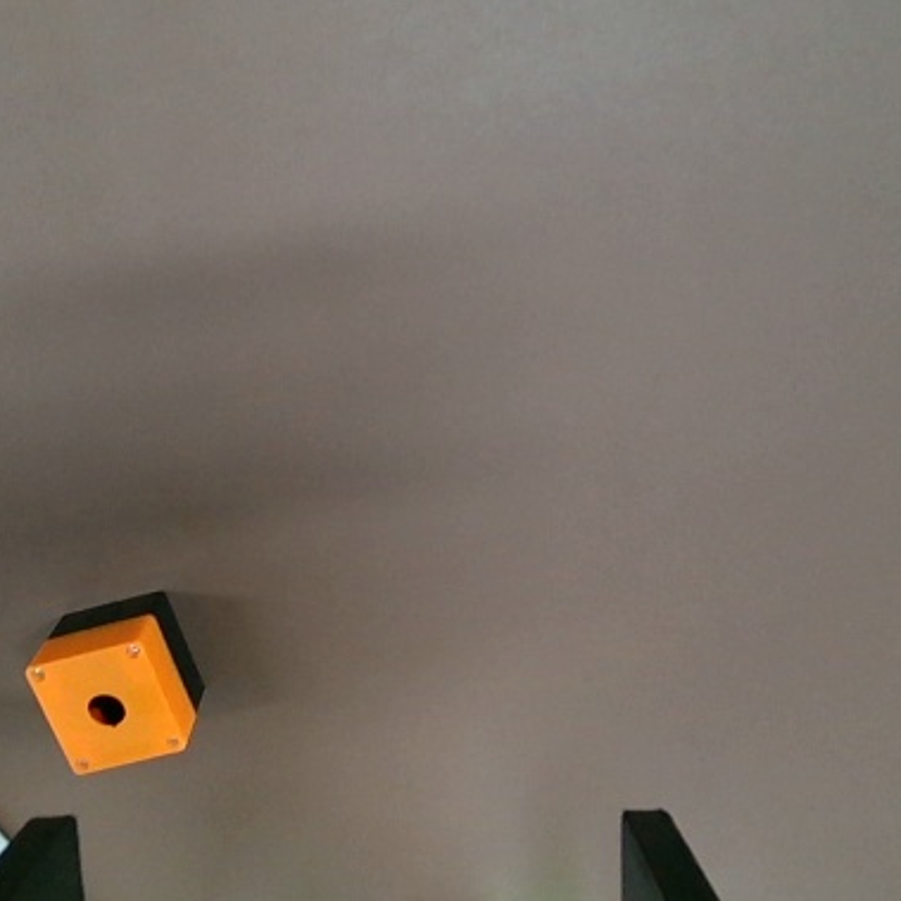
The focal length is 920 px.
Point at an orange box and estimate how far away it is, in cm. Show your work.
Location: (117, 688)
Endpoints: (86, 613), (148, 759)
Size in pixels = sqrt((148 - 86)^2 + (759 - 613)^2) = 159 px
Real size: about 9.7 cm
Distance = focal length * real size / size in pixels = 920 * 9.7 / 159 = 56.1 cm
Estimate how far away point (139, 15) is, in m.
0.456
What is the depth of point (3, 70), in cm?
46.5
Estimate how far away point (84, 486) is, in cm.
54.8
